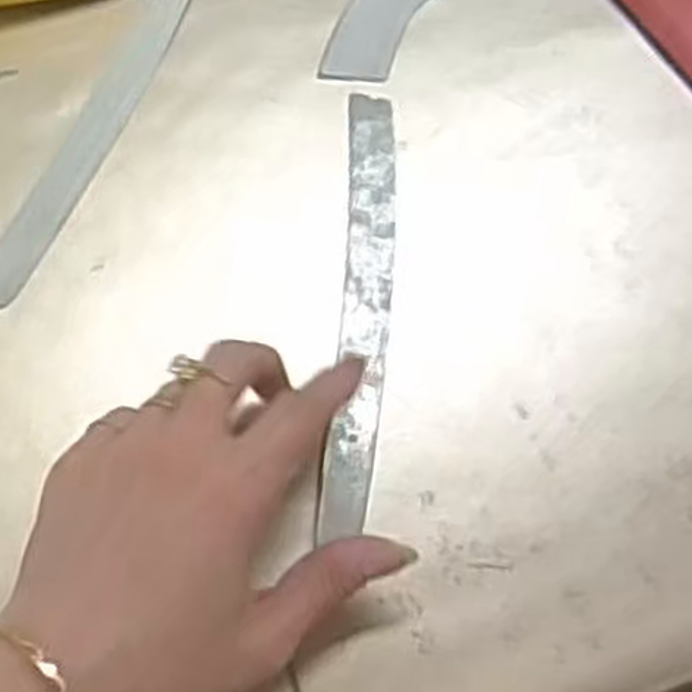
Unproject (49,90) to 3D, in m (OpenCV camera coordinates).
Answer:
(-0.124, -0.107, 0.450)

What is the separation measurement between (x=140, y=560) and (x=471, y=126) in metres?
0.239

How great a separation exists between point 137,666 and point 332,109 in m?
0.245

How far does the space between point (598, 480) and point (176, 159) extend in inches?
7.96

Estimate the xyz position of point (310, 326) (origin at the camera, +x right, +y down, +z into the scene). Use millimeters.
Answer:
(-14, -8, 423)

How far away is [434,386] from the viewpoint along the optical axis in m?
0.420

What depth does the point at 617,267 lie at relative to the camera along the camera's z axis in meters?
0.449

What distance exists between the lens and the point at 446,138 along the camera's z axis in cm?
46.3

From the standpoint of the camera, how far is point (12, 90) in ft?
1.473

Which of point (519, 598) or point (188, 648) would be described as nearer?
point (188, 648)

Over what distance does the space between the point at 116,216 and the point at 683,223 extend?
0.741ft

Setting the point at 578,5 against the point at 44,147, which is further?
the point at 578,5

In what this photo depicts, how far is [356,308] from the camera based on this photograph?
1.404 ft

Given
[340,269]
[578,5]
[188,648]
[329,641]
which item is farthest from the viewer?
[578,5]

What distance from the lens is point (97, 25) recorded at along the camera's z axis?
1.526ft

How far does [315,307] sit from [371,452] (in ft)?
0.196

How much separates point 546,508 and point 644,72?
0.660 ft

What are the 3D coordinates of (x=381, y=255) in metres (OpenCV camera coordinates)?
(0.014, -0.035, 0.437)

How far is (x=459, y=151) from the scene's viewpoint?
1.514 ft

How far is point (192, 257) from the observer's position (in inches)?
16.89

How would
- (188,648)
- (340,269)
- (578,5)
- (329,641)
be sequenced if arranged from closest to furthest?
(188,648), (329,641), (340,269), (578,5)

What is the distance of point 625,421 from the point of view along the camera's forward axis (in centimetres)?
42.2

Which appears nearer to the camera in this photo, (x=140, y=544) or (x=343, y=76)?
(x=140, y=544)
